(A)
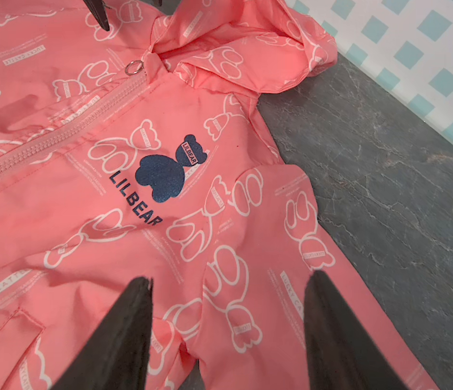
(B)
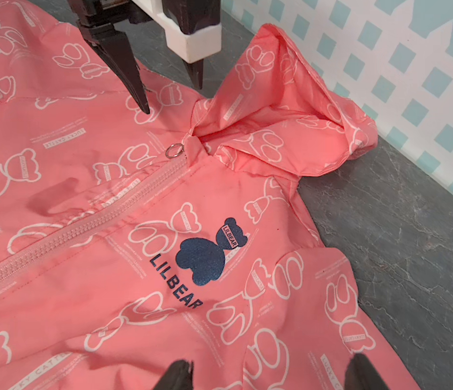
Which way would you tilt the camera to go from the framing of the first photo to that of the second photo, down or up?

Up

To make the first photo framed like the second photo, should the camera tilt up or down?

Up

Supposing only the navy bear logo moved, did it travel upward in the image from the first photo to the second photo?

No

